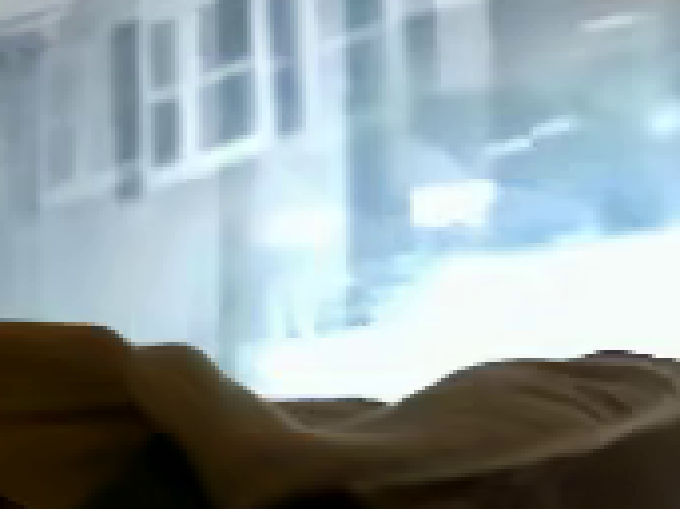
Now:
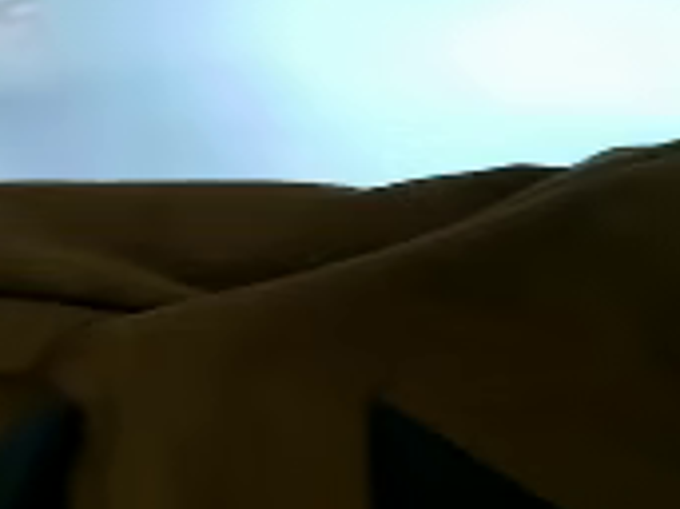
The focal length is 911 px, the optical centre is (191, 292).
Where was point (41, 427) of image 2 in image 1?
on the gripper
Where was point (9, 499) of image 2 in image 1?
on the gripper
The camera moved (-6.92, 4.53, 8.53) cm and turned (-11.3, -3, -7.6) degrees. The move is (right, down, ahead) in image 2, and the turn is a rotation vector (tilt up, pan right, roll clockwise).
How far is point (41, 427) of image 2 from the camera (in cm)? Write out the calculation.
Match in image 1: it moves with the camera, so can't triangulate
Estimated depth ~ 14.5 cm
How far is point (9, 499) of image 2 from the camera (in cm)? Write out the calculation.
Match in image 1: it moves with the camera, so can't triangulate
Estimated depth ~ 12.2 cm
